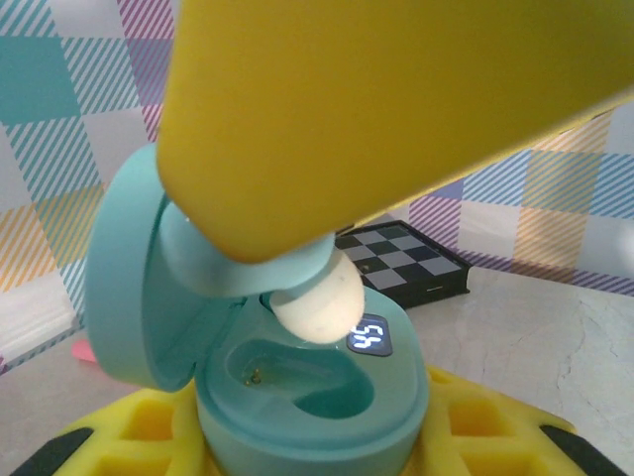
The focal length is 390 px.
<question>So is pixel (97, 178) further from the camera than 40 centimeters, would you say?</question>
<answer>Yep.</answer>
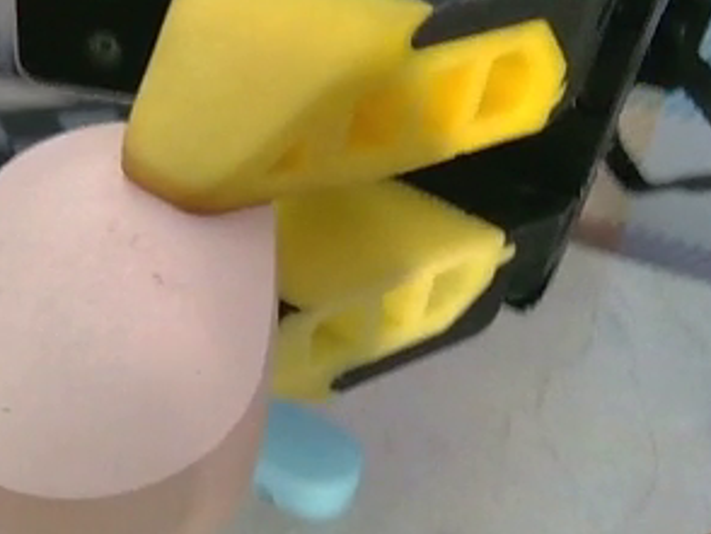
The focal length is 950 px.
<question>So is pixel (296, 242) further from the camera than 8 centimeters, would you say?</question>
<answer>Yep.</answer>
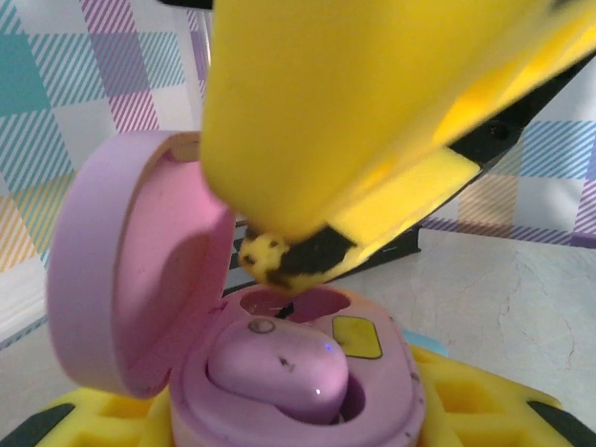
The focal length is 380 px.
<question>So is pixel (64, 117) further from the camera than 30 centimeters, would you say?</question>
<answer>Yep.</answer>
